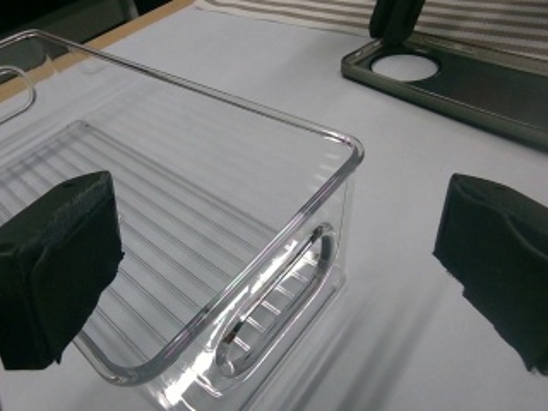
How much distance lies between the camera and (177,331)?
161 millimetres

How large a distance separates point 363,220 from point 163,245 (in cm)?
10.6

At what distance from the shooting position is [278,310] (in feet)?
0.53

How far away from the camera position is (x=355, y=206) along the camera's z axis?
0.20 m

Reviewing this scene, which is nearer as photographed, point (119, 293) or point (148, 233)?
point (119, 293)

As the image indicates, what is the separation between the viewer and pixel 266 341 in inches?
5.21

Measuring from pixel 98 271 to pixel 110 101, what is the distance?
272 mm

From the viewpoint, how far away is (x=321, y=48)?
33.8 cm

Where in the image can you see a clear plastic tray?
(233, 95)

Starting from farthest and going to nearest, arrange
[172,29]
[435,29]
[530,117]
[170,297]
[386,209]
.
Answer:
[172,29] → [435,29] → [530,117] → [386,209] → [170,297]

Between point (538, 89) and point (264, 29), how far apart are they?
0.812 feet

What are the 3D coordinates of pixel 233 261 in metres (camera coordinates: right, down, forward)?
(-0.020, 0.028, 0.184)

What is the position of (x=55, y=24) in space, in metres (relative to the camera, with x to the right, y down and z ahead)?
(-0.891, -0.738, 1.457)

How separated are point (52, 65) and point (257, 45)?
7.29 inches

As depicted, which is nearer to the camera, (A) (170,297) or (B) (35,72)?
(A) (170,297)

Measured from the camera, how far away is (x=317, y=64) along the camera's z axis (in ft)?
1.05

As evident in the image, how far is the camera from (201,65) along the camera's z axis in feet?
1.12

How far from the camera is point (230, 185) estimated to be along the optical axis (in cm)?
22.4
